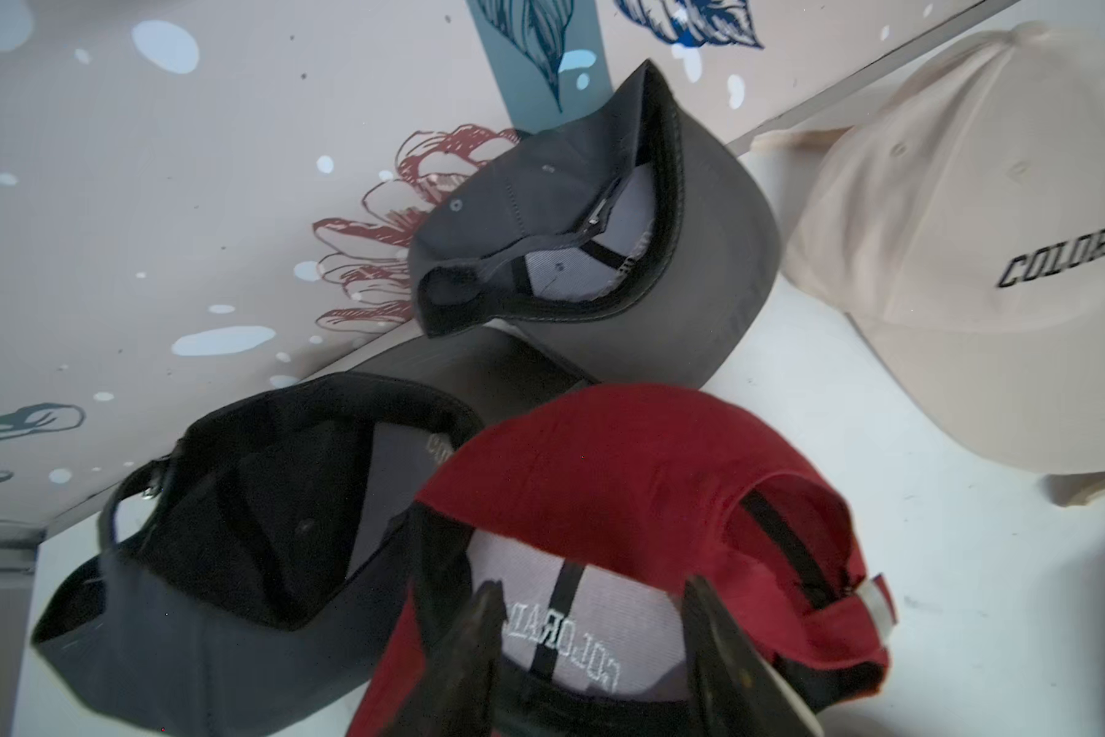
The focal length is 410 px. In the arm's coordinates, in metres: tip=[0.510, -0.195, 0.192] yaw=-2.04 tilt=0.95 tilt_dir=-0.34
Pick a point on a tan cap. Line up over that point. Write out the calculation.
Tan cap: at (972, 223)
Where the gripper would land: (639, 590)
Offset right in the image ~ 0.196 m
Offset up in the image ~ 0.167 m
Image right, in the arm's axes = (cos(yaw), sin(yaw)) = (cos(-2.04), sin(-2.04)) = (-0.452, -0.892)
Image up, in the arm's axes = (-sin(yaw), cos(yaw)) = (0.892, -0.452)
Move = offset right * image right + offset up * image up = 0.196 * (-0.452, -0.892) + 0.167 * (0.892, -0.452) = (0.060, -0.250) m
Goal = tip + move = (0.510, -0.195) + (0.060, -0.250) = (0.570, -0.445) m
Length of the move = sqrt(0.060**2 + (-0.250)**2) = 0.257 m
Lined up to begin with (within 0.02 m)? 0.257 >= 0.02, so no
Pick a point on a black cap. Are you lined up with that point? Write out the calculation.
Black cap: at (665, 236)
Where the gripper would land: (639, 590)
Offset right in the image ~ 0.033 m
Offset up in the image ~ 0.209 m
Image right, in the arm's axes = (cos(yaw), sin(yaw)) = (cos(-2.04), sin(-2.04)) = (-0.452, -0.892)
Image up, in the arm's axes = (-sin(yaw), cos(yaw)) = (0.892, -0.452)
Move = offset right * image right + offset up * image up = 0.033 * (-0.452, -0.892) + 0.209 * (0.892, -0.452) = (0.172, -0.124) m
Goal = tip + move = (0.510, -0.195) + (0.172, -0.124) = (0.682, -0.319) m
Length of the move = sqrt(0.172**2 + (-0.124)**2) = 0.212 m
Lined up (within 0.02 m)? 0.212 >= 0.02, so no
